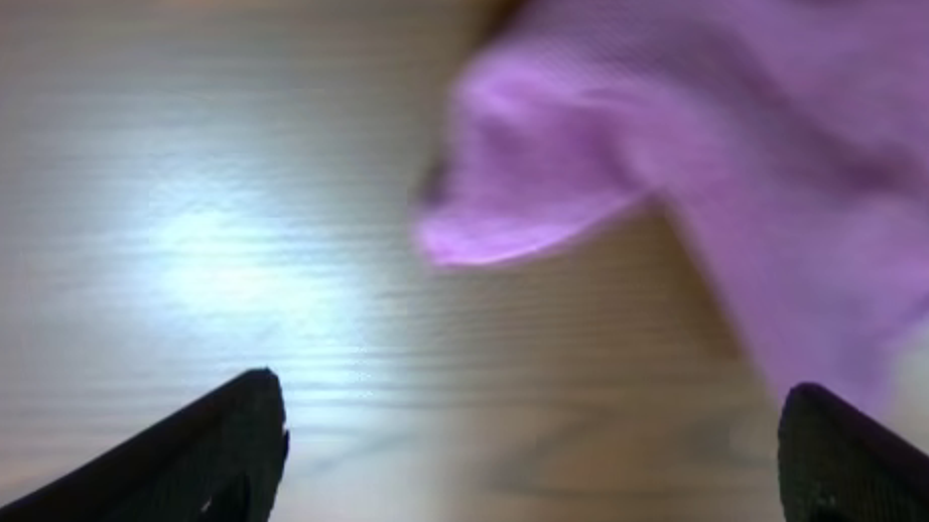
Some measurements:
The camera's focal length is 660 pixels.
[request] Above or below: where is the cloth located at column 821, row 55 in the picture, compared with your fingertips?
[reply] The cloth located at column 821, row 55 appears above the fingertips in the picture.
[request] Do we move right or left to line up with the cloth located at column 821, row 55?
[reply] Right, that's it.
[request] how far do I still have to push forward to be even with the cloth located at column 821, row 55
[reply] 16.8 cm along the approach axis.
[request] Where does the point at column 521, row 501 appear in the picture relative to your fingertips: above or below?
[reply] In the picture, the point at column 521, row 501 is below the fingertips.
